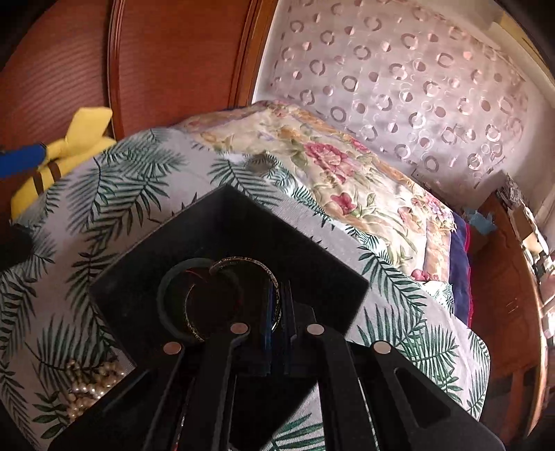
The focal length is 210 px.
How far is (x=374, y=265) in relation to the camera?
0.696ft

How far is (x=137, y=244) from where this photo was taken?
0.109 metres

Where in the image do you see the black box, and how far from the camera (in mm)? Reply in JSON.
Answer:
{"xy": [225, 236], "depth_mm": 176}

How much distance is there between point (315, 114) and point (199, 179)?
1.887m

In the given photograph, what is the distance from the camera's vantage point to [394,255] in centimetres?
63.1

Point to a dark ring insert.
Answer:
(173, 288)

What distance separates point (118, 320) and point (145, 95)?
88.3 centimetres

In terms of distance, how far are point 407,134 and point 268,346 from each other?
193.1cm

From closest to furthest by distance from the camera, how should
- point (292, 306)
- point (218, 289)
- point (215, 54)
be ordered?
point (292, 306) < point (218, 289) < point (215, 54)

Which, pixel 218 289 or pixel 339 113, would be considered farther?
pixel 339 113

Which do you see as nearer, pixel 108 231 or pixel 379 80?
pixel 108 231

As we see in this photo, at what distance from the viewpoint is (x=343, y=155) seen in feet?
3.218

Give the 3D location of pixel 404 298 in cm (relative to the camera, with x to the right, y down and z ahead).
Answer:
(13.9, 7.0, 19.4)

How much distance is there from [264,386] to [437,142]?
6.440 feet

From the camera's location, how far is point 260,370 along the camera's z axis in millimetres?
66

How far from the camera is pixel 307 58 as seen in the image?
1404mm

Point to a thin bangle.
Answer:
(276,295)

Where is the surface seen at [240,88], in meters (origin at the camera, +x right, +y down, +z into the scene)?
(-0.214, -0.860, 1.037)

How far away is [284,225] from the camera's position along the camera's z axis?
14.2cm

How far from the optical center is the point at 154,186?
0.214m
